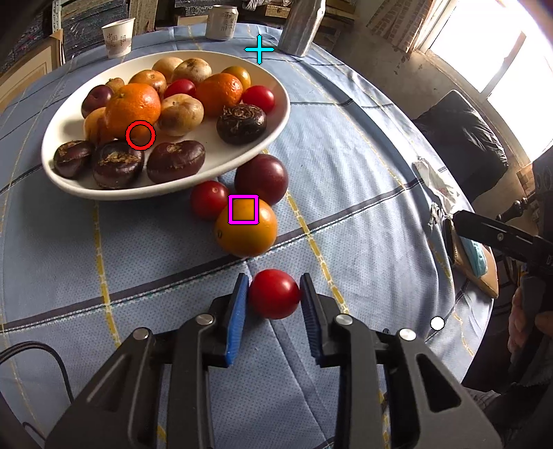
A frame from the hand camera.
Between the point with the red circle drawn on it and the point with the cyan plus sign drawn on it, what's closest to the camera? the point with the red circle drawn on it
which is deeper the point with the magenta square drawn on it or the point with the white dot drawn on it the point with the white dot drawn on it
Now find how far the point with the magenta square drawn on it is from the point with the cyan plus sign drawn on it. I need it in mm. approximately 418 mm
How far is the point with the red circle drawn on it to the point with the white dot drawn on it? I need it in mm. approximately 322 mm
